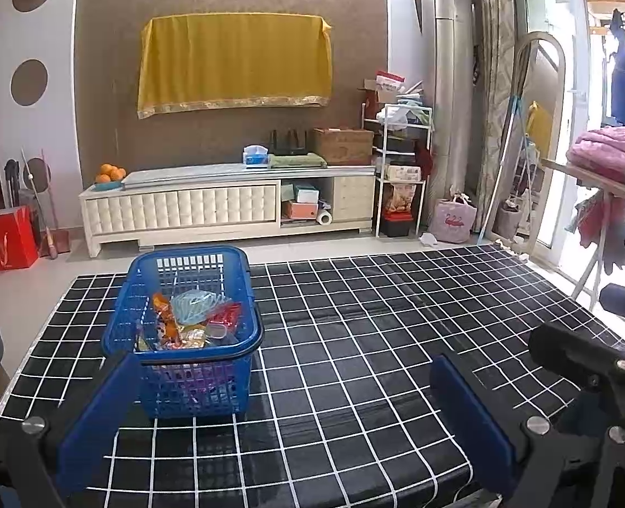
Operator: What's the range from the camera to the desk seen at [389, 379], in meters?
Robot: 0.44 m.
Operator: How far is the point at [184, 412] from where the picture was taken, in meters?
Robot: 0.35 m.
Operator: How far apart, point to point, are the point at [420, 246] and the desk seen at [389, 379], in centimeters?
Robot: 158 cm.
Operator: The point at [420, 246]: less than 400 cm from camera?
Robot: Yes.
